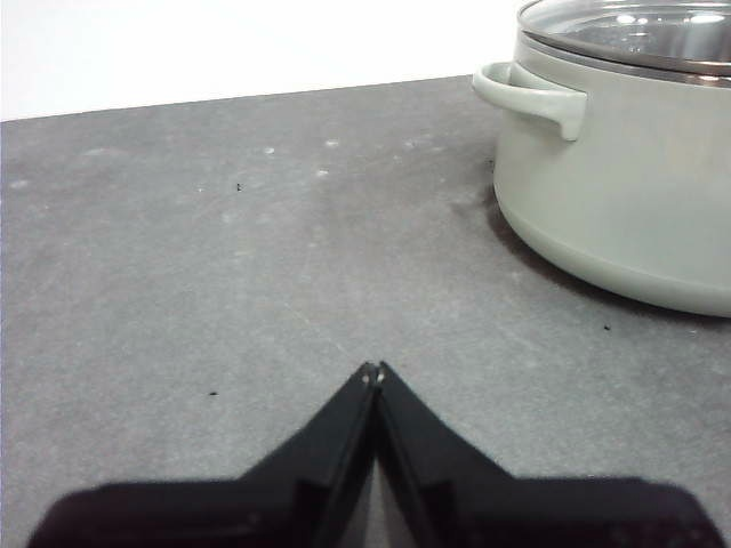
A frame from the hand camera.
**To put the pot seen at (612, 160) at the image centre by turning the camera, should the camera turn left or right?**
right

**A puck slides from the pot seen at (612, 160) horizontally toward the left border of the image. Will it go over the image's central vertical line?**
yes

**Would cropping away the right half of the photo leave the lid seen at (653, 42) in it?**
no

